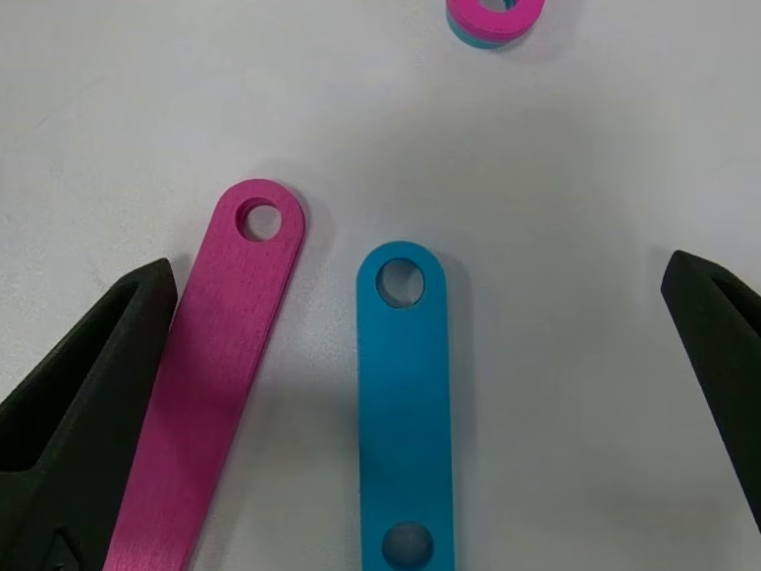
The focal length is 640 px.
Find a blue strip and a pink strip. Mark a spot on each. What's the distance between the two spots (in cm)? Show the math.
Blue strip: pixel (402, 333), depth ≈ 12.6 cm
Pink strip: pixel (241, 272), depth ≈ 12.6 cm
Gap in the image plane ≈ 3.4 cm
Depth gap = 12.6 - 12.6 = 0.0 cm
Total distance = √(gap in the image plane² + depth gap²) = √(3.4² + 0.0²) = 3.4 cm
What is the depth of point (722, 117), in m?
0.141
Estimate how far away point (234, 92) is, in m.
0.136
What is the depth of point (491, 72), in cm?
13.9
